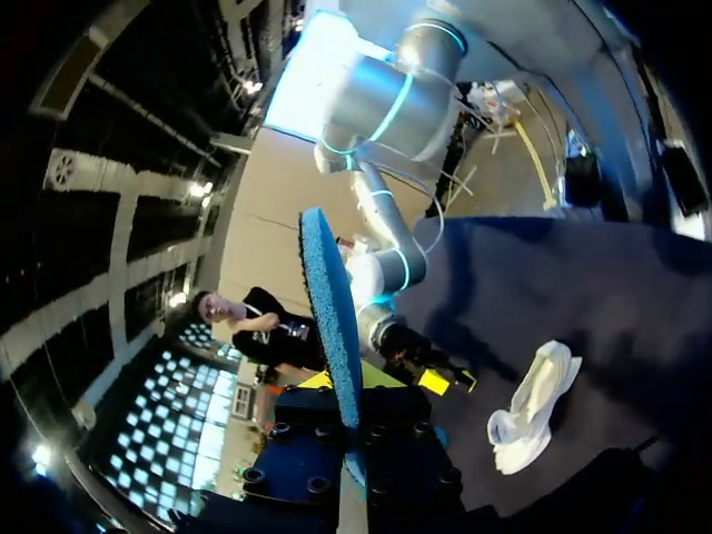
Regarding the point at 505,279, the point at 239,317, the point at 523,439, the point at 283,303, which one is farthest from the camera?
the point at 283,303

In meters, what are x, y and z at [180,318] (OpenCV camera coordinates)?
(-5.505, 1.467, 5.887)

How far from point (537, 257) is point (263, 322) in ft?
4.268

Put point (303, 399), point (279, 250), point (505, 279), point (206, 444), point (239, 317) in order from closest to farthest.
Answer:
point (303, 399)
point (505, 279)
point (239, 317)
point (279, 250)
point (206, 444)

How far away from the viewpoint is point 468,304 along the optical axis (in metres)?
0.625

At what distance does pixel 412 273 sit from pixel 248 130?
646.6 centimetres

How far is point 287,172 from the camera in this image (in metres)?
1.896

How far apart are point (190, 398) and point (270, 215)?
603.4 cm

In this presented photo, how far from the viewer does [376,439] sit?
0.062 m

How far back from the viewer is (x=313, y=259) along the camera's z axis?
0.070 metres

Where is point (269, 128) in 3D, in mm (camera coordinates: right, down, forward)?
(-741, -1266, 1691)

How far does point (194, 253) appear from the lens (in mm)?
5642

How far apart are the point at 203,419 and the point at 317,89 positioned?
719.6cm

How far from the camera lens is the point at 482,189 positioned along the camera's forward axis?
1.693m

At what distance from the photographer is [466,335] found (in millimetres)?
592

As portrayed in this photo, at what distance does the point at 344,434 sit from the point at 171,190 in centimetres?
609.3

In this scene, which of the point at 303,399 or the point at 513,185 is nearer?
the point at 303,399

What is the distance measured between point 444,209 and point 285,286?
69.40 inches

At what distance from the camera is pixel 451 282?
0.730m

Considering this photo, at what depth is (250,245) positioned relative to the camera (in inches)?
82.90

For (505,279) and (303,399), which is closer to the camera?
(303,399)

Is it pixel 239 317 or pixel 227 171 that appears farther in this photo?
pixel 227 171

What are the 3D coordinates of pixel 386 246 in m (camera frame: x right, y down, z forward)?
(0.076, -0.061, 0.548)
